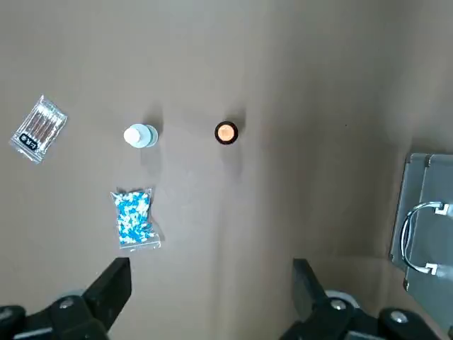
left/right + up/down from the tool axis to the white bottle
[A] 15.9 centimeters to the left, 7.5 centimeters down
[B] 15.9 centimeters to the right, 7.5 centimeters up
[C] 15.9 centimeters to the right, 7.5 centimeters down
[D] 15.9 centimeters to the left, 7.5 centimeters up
D
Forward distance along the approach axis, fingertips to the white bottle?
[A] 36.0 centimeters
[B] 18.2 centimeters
A
